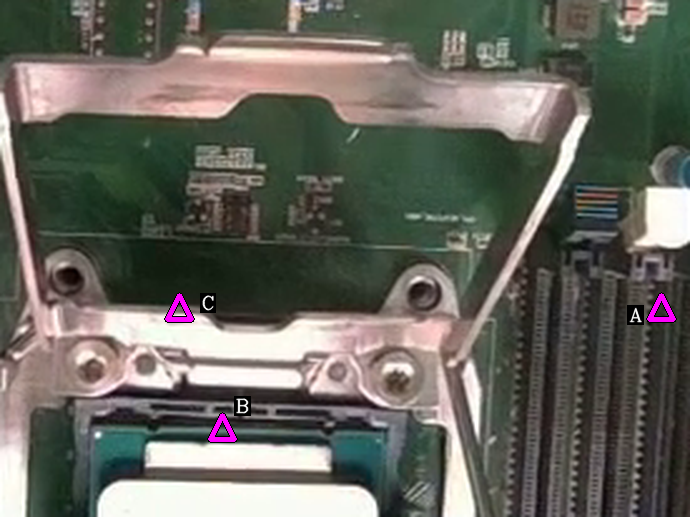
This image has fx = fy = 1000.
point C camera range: 14.9 cm.
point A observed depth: 16.5 cm.
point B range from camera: 15.6 cm.
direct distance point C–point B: 2.1 cm.
